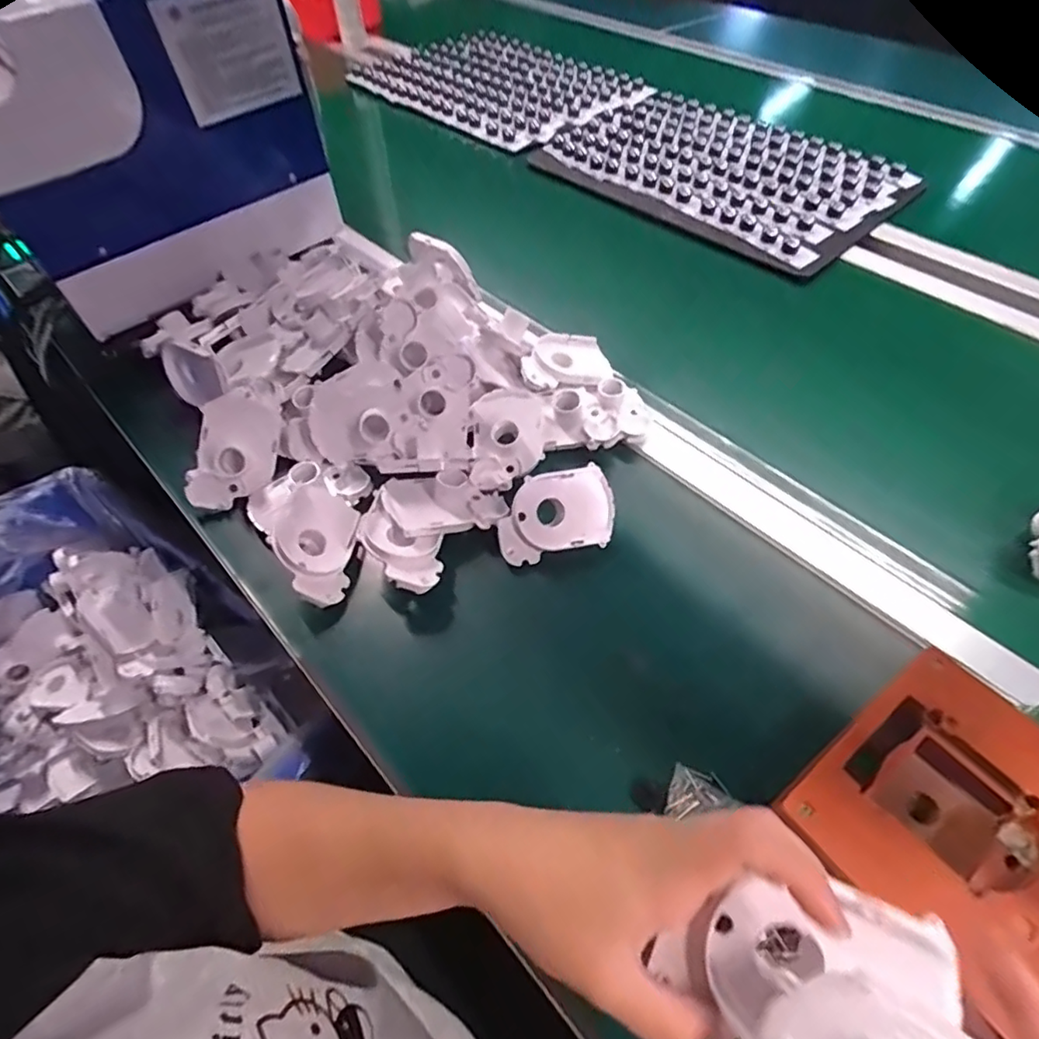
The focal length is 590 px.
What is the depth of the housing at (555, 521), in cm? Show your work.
Endpoints: (497, 527), (614, 502)
Actual size ≈ 10.3 cm
Size in the image = sqrt((614 - 497)^2 + (527 - 502)^2) = 120 px
Distance from the camera = focal length * actual size / size in the image = 590 * 10.3 / 120 = 50.6 cm
